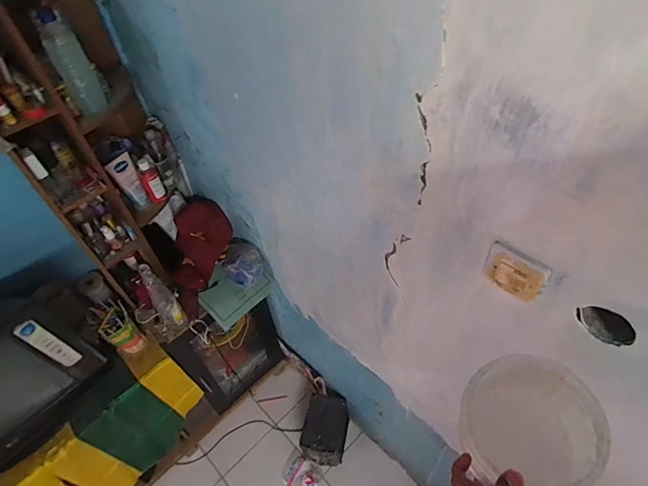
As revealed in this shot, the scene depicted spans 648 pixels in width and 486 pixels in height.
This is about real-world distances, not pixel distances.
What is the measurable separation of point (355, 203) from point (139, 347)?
0.971 meters

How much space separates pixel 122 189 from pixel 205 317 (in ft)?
1.501

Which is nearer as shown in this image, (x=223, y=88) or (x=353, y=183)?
(x=353, y=183)

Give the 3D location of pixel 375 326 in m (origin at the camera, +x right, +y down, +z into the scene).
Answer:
(0.129, 0.210, 1.041)

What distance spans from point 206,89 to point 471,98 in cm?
67.2

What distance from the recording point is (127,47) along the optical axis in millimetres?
1106

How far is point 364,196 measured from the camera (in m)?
0.747

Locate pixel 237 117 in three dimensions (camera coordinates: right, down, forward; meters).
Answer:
(-0.190, -0.276, 0.910)

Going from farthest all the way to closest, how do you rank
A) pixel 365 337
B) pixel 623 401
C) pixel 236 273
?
1. pixel 236 273
2. pixel 365 337
3. pixel 623 401

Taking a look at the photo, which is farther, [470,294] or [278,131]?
[278,131]

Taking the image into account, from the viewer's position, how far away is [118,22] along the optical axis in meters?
1.078

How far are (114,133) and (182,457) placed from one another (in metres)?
1.269

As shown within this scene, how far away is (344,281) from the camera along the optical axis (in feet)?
3.349

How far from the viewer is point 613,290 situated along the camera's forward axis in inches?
19.50

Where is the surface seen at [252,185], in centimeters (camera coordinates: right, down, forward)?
(-18.6, -15.0, 107.8)

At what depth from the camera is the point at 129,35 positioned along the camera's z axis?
1.085 metres

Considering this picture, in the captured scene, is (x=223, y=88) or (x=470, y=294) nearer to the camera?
(x=470, y=294)

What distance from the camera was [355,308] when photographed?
41.97 inches

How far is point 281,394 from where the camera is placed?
1890 millimetres

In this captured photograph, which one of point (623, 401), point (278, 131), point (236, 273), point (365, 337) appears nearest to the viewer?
point (623, 401)

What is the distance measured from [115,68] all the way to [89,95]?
238 mm

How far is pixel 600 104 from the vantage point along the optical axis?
1.265 feet

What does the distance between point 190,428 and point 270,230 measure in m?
0.953
